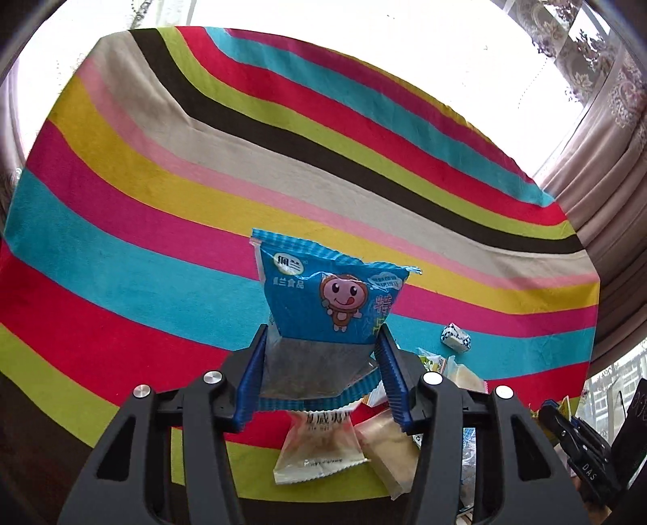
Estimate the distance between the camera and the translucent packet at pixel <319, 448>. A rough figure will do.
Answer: 0.11 m
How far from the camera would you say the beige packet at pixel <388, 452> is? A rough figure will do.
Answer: 0.14 m
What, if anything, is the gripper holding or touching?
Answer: A blue and clear packet with a pink cartoon character.
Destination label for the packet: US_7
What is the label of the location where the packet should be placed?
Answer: The packet should be placed at the location labelled US_7.
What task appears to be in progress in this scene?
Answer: The gripper appears to be picking up a snack packet from among several small packets on a striped cloth.
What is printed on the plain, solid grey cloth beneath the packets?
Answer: The cloth is not plain grey; it has multicoloured stripes.
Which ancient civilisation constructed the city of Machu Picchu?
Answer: Machu Picchu was constructed by the Inca civilisation.
